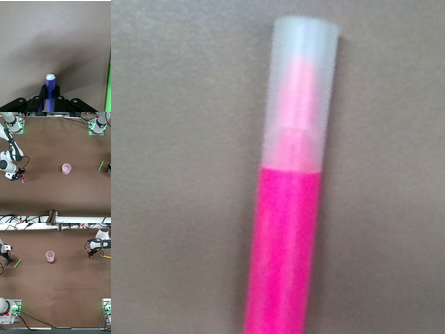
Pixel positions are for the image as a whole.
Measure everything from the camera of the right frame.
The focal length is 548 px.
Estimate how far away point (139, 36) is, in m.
0.138
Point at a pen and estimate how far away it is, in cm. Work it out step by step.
Position in the image: (282, 283)
Edges: (250, 264), (312, 271)
Size in pixels = √((312 - 250)² + (271 - 264)²) = 62 px
Physical size ≈ 1.6 cm
Depth = focal length · physical size / size in pixels = 548 · 1.6 / 62 = 14.1 cm
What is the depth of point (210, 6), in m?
0.136
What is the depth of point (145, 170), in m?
0.145
